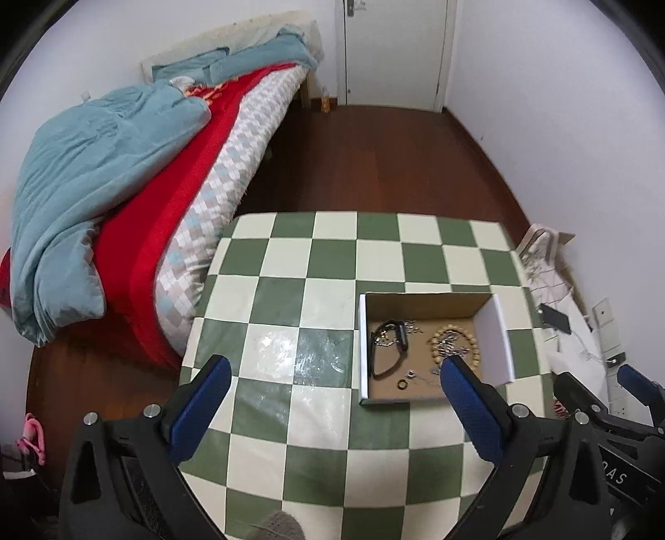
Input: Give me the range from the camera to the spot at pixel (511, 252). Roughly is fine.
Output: 0.40 meters
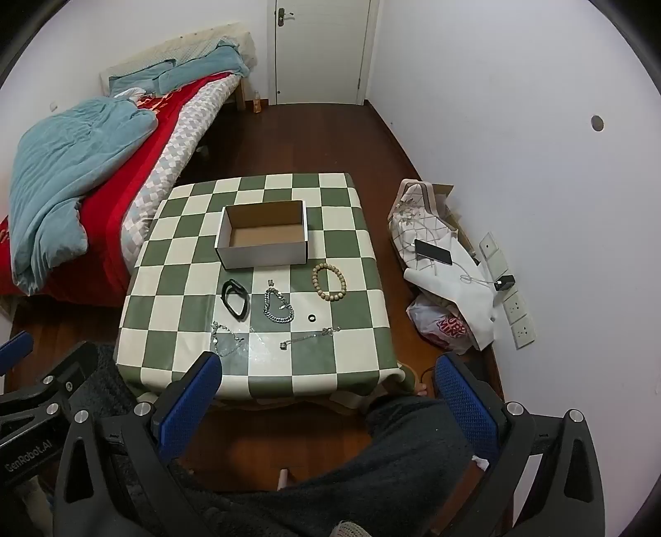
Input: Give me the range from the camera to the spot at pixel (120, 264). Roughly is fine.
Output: 0.54 meters
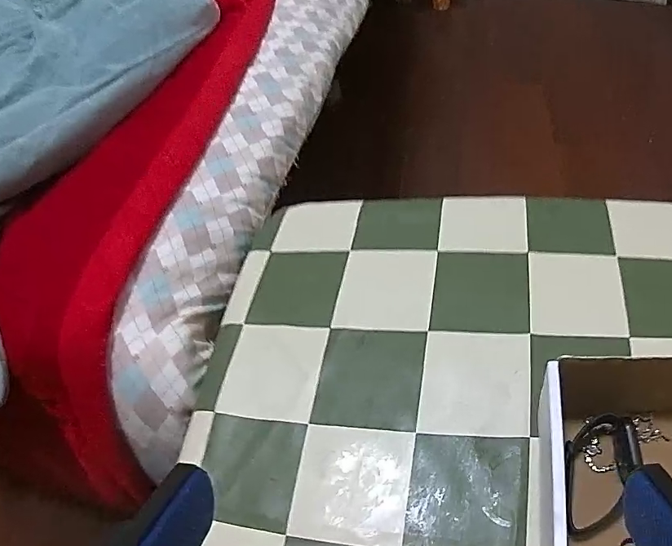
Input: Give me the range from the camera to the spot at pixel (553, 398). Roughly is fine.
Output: 0.23 meters
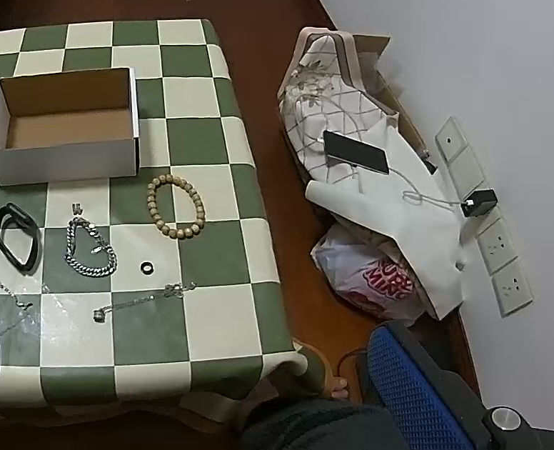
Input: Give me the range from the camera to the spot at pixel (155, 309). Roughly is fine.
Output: 0.43 meters
